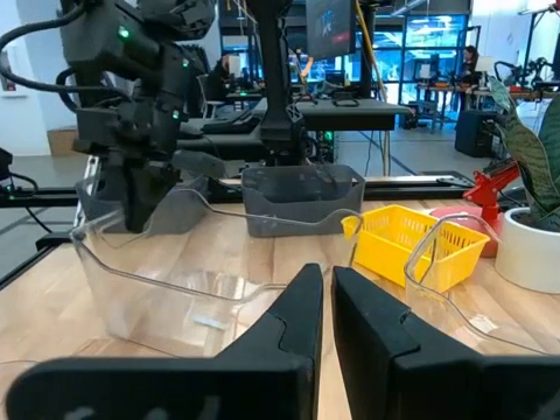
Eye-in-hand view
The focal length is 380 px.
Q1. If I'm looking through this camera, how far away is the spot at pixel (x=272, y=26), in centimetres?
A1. 64 cm.

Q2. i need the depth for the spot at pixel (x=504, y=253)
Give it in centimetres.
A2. Estimated at 46 cm.

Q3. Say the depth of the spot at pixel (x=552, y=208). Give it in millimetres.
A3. Looks like 417 mm.

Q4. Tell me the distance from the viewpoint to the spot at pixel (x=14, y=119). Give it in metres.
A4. About 4.15 m from the camera.

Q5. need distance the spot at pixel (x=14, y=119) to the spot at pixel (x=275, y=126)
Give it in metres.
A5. Straight line: 4.53 m.

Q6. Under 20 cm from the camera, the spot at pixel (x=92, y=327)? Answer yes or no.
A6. No

